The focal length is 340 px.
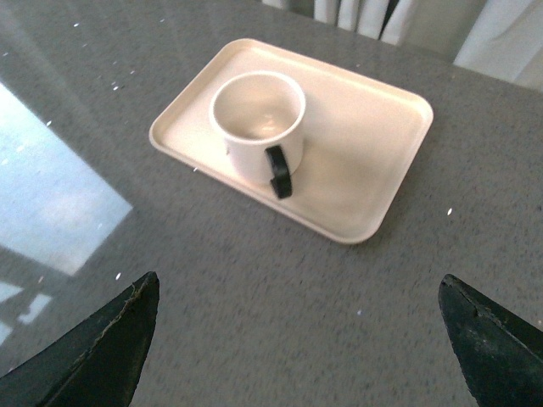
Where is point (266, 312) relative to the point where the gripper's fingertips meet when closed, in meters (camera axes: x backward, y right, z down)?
(-0.195, -0.012, 0.069)

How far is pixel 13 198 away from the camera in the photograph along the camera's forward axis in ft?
1.24

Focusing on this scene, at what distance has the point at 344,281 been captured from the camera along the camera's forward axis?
0.30 meters

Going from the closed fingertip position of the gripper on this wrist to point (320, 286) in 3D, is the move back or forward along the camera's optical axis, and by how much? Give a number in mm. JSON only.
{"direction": "forward", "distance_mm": 198}

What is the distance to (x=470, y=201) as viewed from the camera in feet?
1.02

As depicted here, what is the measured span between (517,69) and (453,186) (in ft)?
0.58

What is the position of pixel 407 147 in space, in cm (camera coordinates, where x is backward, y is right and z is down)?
(-34.9, 14.1, -6.3)

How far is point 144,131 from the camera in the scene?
393mm

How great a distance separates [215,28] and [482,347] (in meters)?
0.50

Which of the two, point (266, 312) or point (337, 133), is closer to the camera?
point (266, 312)

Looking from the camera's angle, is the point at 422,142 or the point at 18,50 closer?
the point at 422,142

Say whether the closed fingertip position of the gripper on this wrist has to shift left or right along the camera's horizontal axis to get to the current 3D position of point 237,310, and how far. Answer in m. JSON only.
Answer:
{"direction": "left", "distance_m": 0.038}

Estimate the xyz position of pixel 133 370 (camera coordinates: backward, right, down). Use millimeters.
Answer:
(-84, -35, 41)

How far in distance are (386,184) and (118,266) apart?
274 mm

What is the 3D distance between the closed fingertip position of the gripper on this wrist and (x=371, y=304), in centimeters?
21.1

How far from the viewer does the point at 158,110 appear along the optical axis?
1.327ft

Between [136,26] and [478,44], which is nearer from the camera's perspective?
[478,44]

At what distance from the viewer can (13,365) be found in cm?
30.8

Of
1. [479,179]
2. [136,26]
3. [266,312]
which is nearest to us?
[266,312]

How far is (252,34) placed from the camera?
0.46 m

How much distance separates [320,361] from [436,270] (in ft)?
0.41

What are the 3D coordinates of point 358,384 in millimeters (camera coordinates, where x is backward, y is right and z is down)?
(-267, 69, 141)

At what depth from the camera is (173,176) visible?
363 millimetres

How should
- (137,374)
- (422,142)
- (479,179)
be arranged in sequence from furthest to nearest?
(422,142) > (479,179) > (137,374)

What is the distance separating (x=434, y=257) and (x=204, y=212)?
8.69 inches

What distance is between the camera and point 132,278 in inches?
12.71

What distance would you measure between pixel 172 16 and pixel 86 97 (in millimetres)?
172
